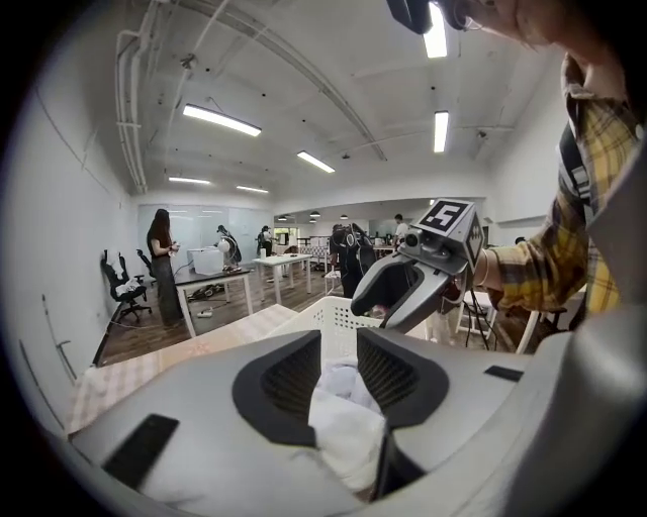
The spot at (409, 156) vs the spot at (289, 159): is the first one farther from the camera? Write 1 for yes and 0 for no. 0
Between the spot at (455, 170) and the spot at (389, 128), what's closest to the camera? spot at (389, 128)
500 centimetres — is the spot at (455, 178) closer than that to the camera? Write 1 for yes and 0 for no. 1
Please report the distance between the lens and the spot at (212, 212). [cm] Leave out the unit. 459
